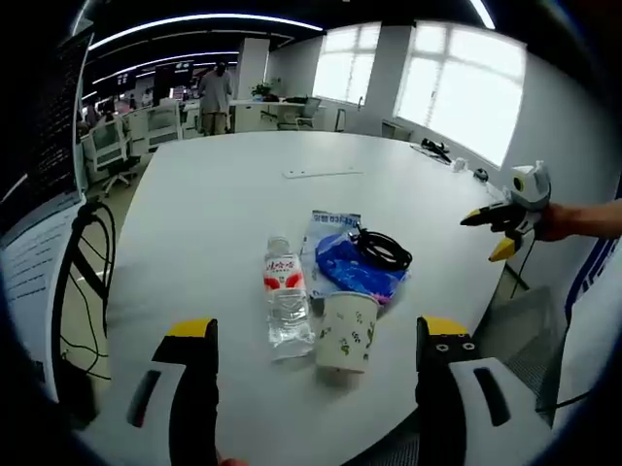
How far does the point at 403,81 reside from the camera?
7.006 ft

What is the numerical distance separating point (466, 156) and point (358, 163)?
198.3 centimetres

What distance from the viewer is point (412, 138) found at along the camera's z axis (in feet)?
7.73

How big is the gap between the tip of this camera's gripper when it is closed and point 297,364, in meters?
0.13

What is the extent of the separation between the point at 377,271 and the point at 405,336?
112 mm

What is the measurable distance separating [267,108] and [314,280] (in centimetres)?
417.4

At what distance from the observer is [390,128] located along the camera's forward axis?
2.15 m

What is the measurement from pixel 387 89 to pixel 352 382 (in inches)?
130.13

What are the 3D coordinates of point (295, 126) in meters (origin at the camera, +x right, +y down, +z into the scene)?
(-0.311, -1.546, 2.775)

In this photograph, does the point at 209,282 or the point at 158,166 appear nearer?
the point at 209,282

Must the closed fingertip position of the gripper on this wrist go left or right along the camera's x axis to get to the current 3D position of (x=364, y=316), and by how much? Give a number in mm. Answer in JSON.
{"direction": "right", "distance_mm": 52}

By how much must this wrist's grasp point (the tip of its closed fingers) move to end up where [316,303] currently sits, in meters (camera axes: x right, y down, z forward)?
(0.002, 0.049, 0.147)

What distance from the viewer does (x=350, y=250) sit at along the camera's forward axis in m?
0.33

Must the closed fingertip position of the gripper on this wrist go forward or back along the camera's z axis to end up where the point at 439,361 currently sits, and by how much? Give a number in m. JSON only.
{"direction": "back", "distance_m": 0.069}

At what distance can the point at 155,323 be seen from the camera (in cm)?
19.1

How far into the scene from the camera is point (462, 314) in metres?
0.28

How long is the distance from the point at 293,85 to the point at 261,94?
1.98m

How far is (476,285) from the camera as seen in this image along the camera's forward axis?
34.1 centimetres

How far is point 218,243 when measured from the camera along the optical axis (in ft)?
1.08

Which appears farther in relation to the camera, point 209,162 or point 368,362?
point 209,162

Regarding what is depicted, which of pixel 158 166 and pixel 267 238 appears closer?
pixel 267 238

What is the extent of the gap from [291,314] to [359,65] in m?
3.91

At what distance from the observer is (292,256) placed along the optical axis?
0.26 metres

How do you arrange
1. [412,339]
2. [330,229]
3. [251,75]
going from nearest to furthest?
[412,339] → [330,229] → [251,75]

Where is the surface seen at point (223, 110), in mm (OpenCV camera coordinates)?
(-1209, -1556, 2126)

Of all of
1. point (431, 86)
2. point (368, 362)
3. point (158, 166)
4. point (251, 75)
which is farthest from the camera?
point (251, 75)

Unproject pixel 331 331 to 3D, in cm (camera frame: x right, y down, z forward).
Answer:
(1.5, 10.1, 18.9)
